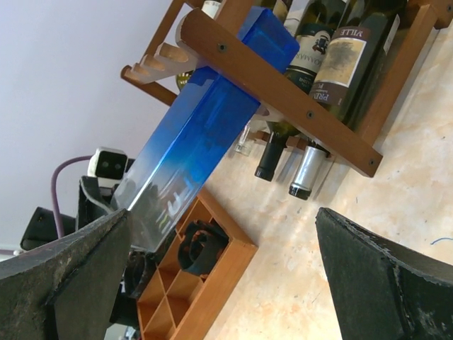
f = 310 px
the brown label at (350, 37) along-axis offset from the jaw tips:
0.288 m
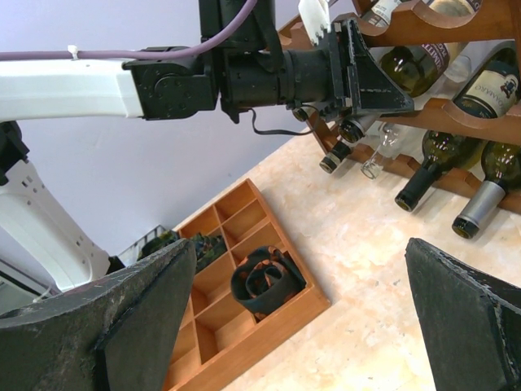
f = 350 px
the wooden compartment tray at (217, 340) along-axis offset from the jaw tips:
0.090 m
